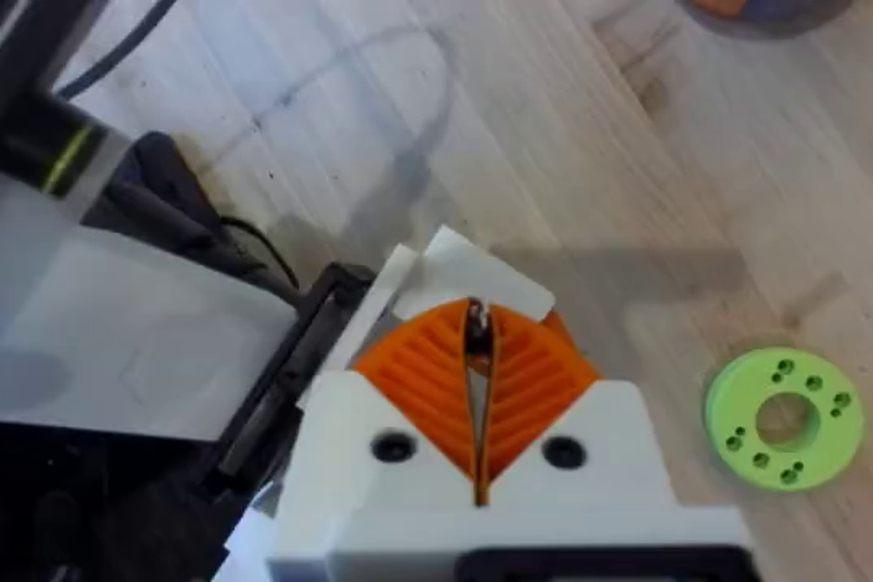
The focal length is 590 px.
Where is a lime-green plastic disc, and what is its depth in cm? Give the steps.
Location: (789, 466)
Edges: (705, 419), (862, 419)
Span in pixels = 862 - 705 = 157 px
Real span ≈ 9.1 cm
Distance from the camera = focal length × real span / span in pixels = 590 × 9.1 / 157 = 34.2 cm
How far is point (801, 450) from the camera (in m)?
0.365
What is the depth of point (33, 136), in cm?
12.6
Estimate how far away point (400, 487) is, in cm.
12.5
